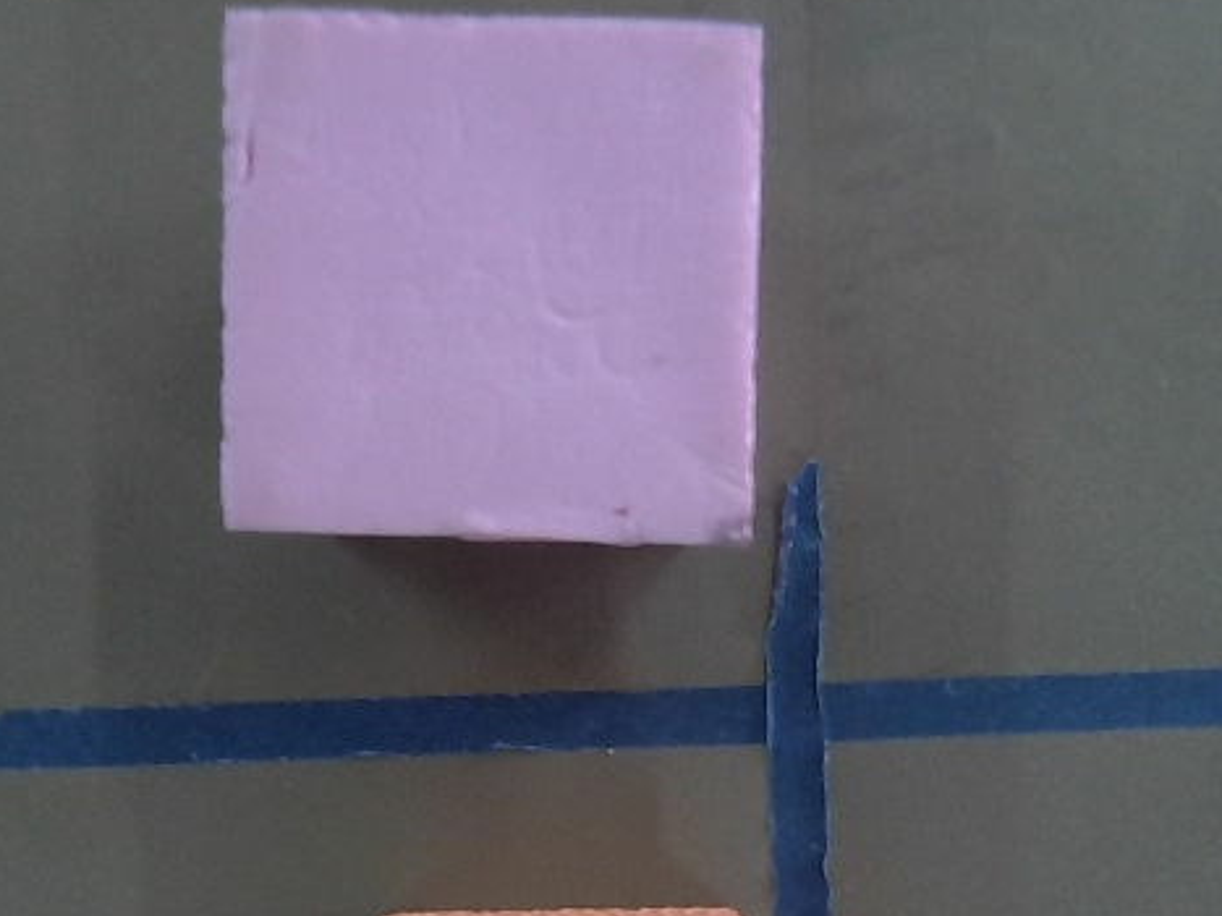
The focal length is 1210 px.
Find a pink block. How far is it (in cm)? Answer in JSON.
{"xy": [495, 218], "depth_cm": 14.1}
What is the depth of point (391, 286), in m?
0.141
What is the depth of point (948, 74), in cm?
20.2
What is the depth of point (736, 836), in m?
0.203
